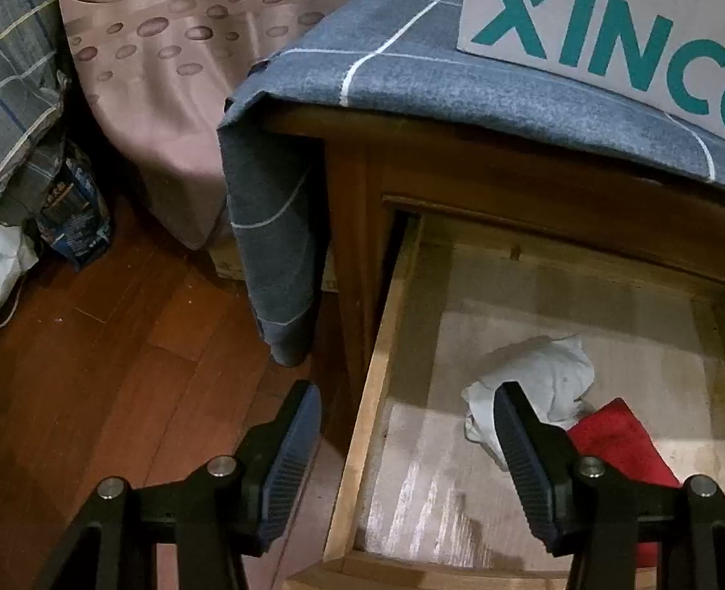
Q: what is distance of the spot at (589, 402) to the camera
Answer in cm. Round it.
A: 27 centimeters.
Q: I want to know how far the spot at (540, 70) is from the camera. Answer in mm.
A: 134 millimeters.
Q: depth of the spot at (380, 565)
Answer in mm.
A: 169 millimeters.
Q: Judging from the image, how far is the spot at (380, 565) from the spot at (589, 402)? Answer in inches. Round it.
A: 8 inches.
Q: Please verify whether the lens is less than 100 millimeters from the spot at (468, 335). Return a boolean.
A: False
